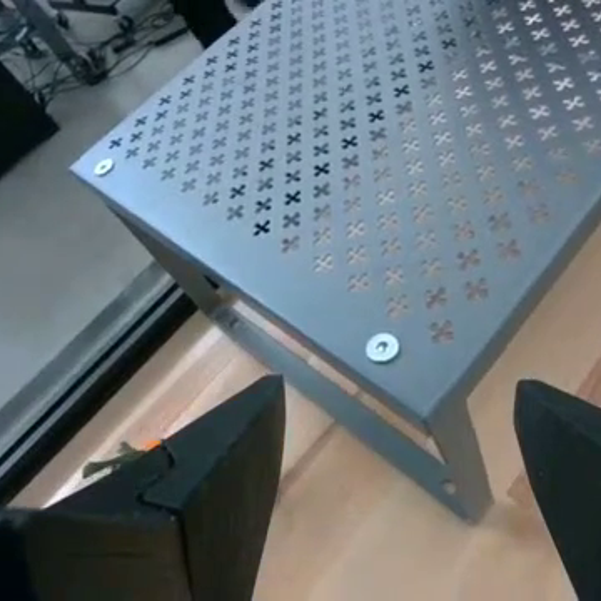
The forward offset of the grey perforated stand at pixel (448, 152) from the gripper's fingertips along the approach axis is 3.8 inches.
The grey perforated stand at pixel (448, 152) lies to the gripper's right.
